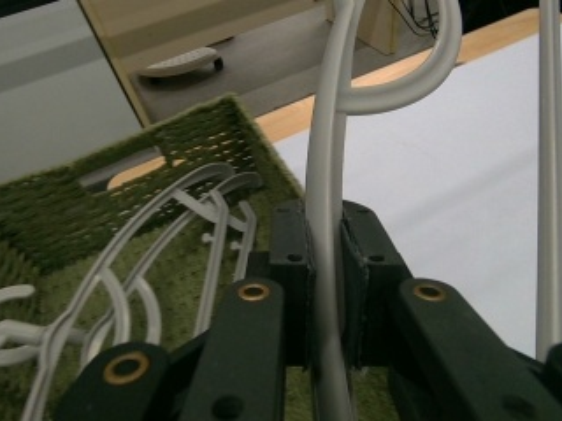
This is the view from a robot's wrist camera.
The picture puts pixel <452, 276> at a depth of three hundred thirty-four millimetres.
Relative to the camera, pixel <511, 55> sits at a depth of five hundred forty-six millimetres.
Between pixel <252, 79> and pixel <378, 242>, the nearer to the camera turns out to be pixel <378, 242>.
As far as I can tell, pixel <50, 100> is one thousand two hundred sixty-two millimetres from the camera.
For pixel <413, 216> versus pixel <408, 351>, closer to the camera is pixel <408, 351>.
The segment joining pixel <378, 242> and pixel <50, 100> has a length of one thousand four hundred sixty-six millimetres.
